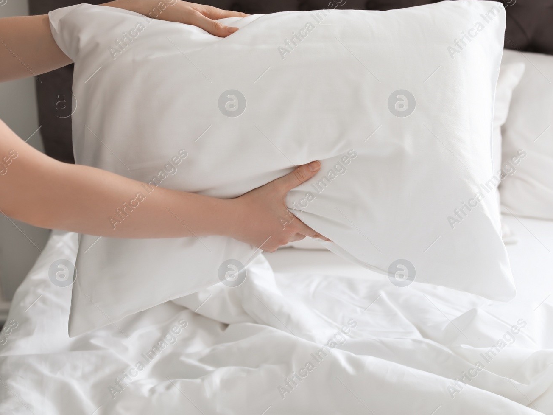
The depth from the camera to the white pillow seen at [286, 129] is 37.1 in.
